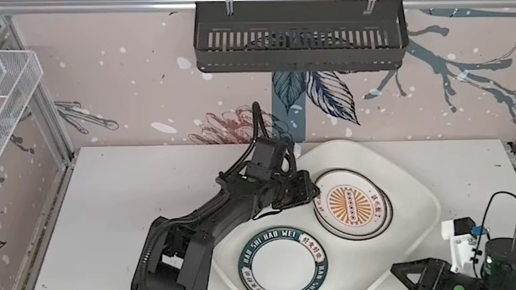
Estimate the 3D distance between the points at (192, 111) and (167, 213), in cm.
26.8
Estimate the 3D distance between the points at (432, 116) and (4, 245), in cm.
104.3
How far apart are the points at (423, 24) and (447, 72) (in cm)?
14.7
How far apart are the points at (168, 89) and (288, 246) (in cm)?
47.8
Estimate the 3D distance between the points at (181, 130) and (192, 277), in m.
0.66
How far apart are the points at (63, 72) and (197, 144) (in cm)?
36.3
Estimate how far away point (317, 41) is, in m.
1.07
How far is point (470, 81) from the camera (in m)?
1.13
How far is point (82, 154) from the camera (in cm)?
125.1
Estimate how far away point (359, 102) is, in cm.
118.0
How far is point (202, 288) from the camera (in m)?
0.68
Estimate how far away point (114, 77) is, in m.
1.12
